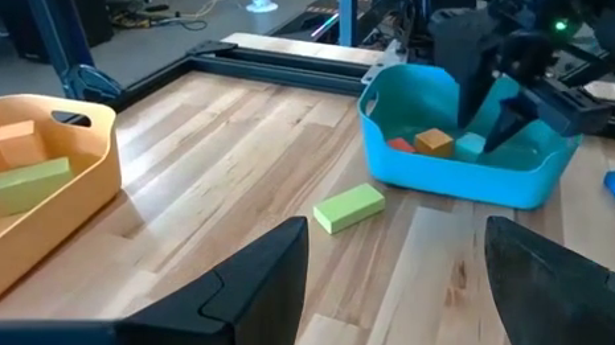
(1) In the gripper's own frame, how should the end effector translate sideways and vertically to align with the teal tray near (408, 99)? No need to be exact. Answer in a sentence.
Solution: It's 0.04 meters to the right and 0.05 meters down in the gripper's frame.
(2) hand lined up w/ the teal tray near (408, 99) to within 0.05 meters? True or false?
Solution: False
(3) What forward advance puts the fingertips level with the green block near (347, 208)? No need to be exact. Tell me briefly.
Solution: 0.25 meters more.
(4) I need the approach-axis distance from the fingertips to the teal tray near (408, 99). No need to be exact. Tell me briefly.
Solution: 0.41 meters from the fingertips.
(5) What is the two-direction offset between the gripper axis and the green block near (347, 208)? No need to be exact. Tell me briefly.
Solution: It's 0.02 meters to the left and 0.11 meters down.
